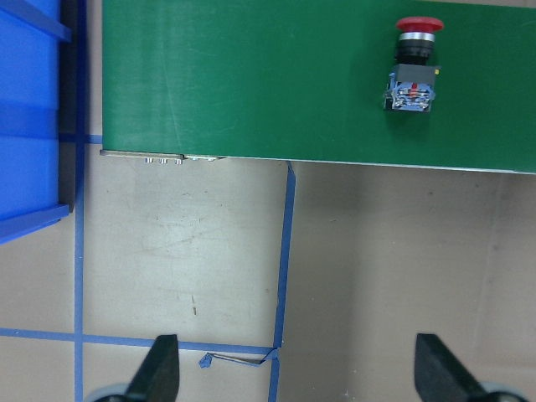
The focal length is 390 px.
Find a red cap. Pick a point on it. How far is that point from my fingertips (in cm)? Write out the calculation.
Where the fingertips would meet: at (300, 341), depth ≈ 16.0 cm
Red cap: at (410, 24), depth ≈ 33.3 cm
Ahead = object depth − fingertip depth = 33.3 − 16.0 = 17.3 cm
Right of the fingertips ≈ 10.8 cm
Down from the fingertips ≈ -21.0 cm
Total distance = √(ahead² + right² + down²) = √(17.3² + 10.8² + (-21.0)²) = 29.3 cm
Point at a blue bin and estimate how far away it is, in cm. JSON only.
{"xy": [32, 31], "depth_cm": 36.1}
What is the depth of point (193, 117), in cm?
36.2
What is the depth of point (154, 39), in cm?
35.3
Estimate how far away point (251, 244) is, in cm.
45.4
